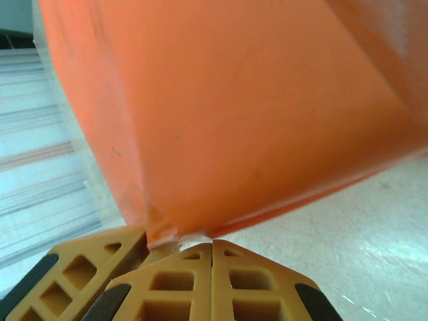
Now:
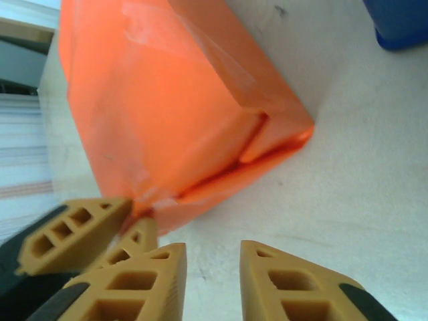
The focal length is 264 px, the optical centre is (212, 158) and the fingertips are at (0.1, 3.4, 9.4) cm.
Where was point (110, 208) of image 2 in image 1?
[118, 250]
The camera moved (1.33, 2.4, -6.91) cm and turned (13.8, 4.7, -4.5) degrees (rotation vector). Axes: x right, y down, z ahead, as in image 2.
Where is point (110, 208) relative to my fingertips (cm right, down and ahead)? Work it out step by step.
Match in image 1: (118, 250)
Lens distortion: small
Corrected for the turn = (118, 250) rotated by (-13.8, -4.7, 4.5) degrees = (68, 324)
Parallax in y = 324 - 208 = 116 px
Pixels from centre = 324 - 158 = 166 px
Depth = (focal length * move down - pixels from centre * move ahead) / parallax = (264 * 2.4 - 166 * (-6.91)) / 116 = (633.6 - (-1147.06)) / 116 = 1780.66 / 116 = 15.4 cm
Right of the camera = (x - centre x) * depth / focal length = (110 - 212) * 15.4 / 264 = -6.0 cm
Down from the camera = (y - centre y) * depth / focal length = (208 - 158) * 15.4 / 264 = 2.9 cm
From the fingertips = (right, down, depth) - fingertips = (-6.0, 2.9, 15.4) - (0.1, 3.4, 9.4) = (-6.1, -0.5, 6.0) cm
If I closed now, would that point be between the fingertips? no
